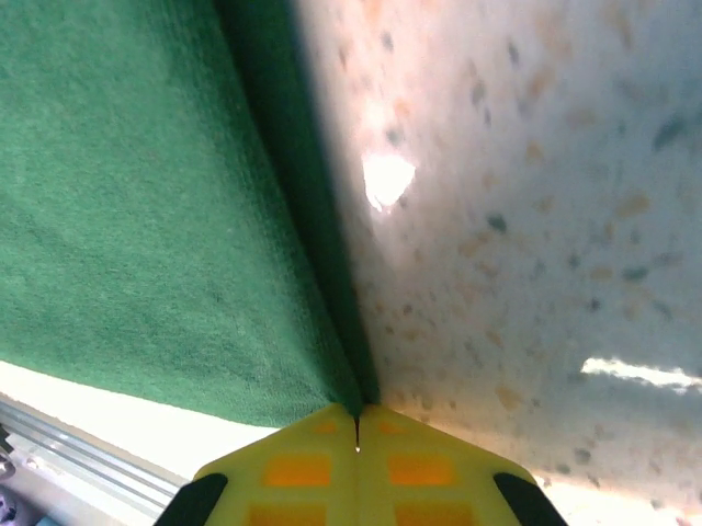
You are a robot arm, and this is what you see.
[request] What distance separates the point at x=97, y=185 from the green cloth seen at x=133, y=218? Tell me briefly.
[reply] Estimated: 0.9 cm.
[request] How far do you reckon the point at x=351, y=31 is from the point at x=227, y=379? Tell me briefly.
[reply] 9.1 cm or so.
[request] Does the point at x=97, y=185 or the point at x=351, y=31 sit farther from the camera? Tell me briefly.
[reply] The point at x=97, y=185 is further away.
